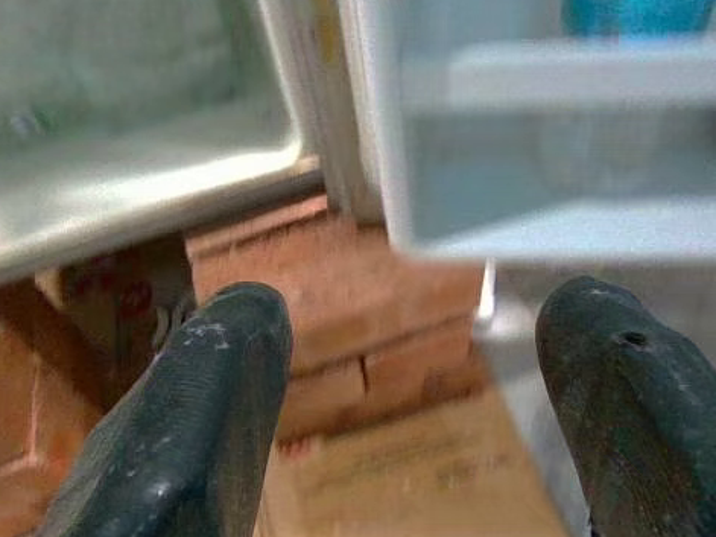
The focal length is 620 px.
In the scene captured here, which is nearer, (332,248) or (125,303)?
(332,248)

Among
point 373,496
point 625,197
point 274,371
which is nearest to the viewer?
point 274,371

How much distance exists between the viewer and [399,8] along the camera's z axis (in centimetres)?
23.4

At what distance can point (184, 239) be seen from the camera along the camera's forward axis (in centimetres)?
47.9

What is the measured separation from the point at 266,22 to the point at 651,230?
0.819 feet

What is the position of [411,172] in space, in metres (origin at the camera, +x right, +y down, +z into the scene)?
(0.025, -0.046, 0.296)

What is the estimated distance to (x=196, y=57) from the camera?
1.536 ft

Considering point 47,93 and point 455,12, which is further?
point 47,93

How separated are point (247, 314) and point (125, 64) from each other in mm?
431

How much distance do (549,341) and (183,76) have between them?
17.37 inches

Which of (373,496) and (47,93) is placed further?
(373,496)

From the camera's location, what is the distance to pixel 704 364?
0.068m

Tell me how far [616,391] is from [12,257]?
45.7cm

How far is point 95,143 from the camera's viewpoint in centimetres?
48.5

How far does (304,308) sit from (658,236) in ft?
0.767

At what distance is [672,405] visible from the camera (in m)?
0.062

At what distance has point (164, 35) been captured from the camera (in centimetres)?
44.8

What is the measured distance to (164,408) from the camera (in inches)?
2.49

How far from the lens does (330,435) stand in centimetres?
57.7

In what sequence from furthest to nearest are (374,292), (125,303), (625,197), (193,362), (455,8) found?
(125,303) → (374,292) → (625,197) → (455,8) → (193,362)

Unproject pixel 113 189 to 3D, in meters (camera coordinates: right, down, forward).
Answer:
(-0.178, -0.057, 0.457)

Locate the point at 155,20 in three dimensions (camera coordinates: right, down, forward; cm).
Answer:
(-14.1, -17.3, 43.8)

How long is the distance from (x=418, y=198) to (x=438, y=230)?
0.026 metres
